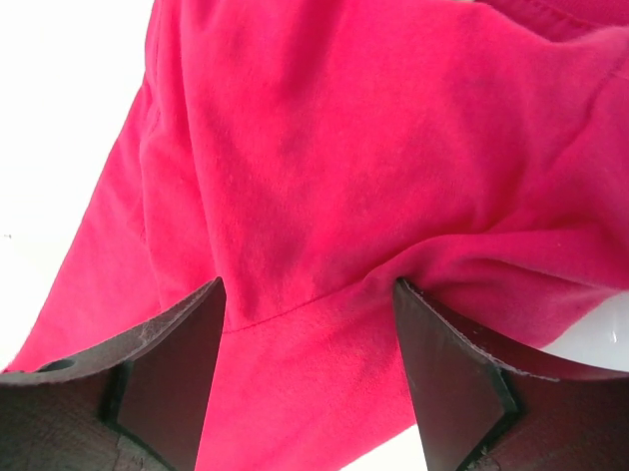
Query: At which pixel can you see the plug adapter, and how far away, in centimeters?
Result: I don't see any plug adapter in this image.
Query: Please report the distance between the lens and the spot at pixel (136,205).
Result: approximately 20.6 cm
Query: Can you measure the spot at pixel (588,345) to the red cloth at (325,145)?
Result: approximately 11.2 cm
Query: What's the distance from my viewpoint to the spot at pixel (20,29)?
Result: approximately 25.4 cm
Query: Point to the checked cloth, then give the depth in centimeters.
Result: I can't tell, because I don't see any checked cloth.
